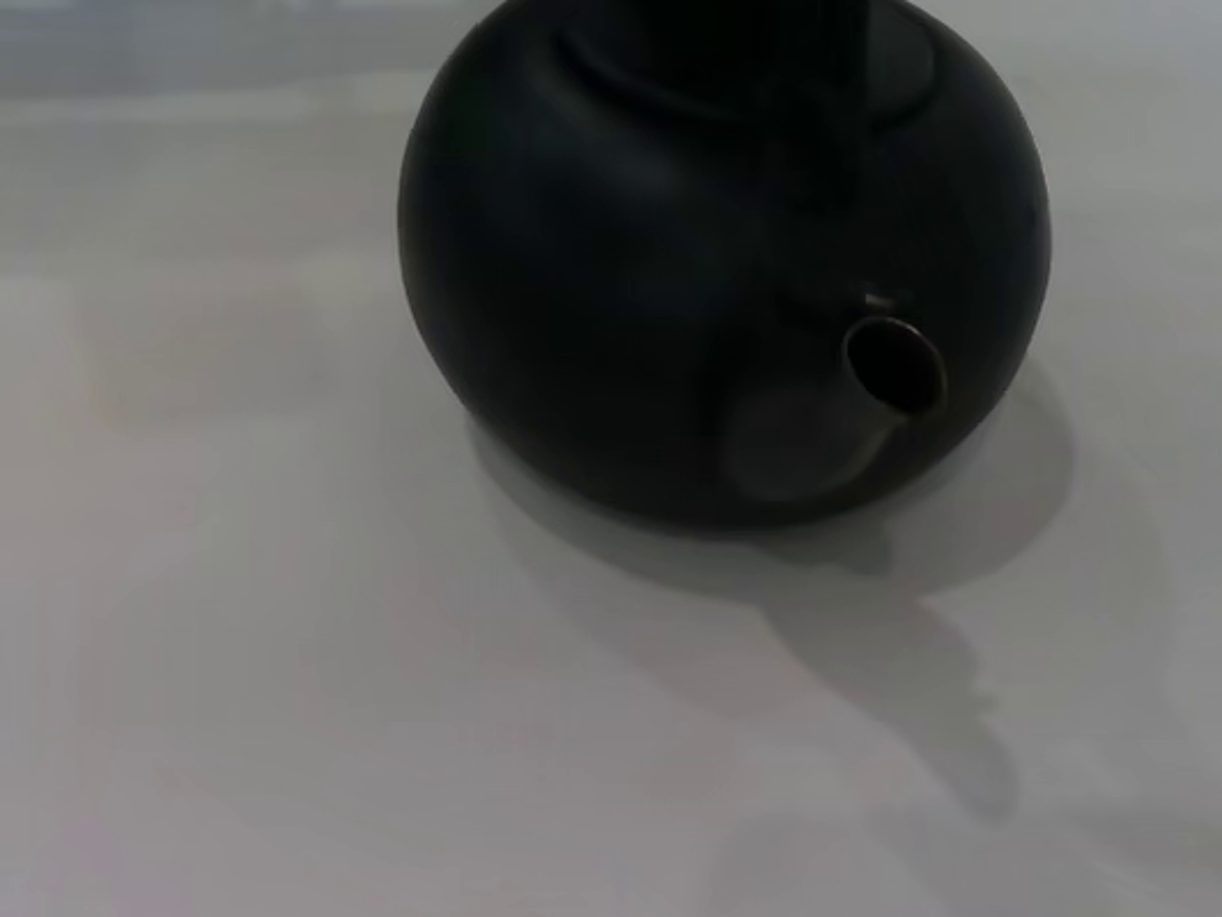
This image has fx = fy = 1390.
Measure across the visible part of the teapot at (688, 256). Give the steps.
Physical span ~ 12.6 cm
Edges: (400, 256), (1048, 256)
Span in pixels = 1048 - 400 = 648 px
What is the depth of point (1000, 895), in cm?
23.6
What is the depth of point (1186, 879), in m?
0.243
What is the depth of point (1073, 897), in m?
0.237
